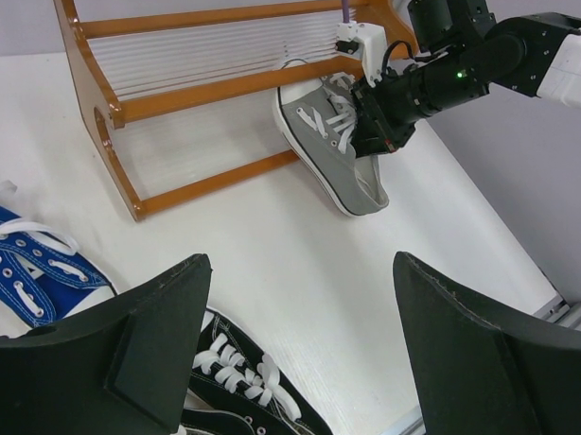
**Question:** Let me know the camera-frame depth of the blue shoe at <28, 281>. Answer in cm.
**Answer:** 37.0 centimeters.

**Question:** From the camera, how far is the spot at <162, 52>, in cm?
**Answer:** 43.8 centimeters.

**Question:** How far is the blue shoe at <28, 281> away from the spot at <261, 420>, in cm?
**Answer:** 27.3 centimeters.

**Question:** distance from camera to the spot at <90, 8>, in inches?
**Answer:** 21.3 inches.

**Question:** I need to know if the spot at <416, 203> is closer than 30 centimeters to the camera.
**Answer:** No.

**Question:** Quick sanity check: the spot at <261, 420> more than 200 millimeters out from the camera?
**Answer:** Yes.

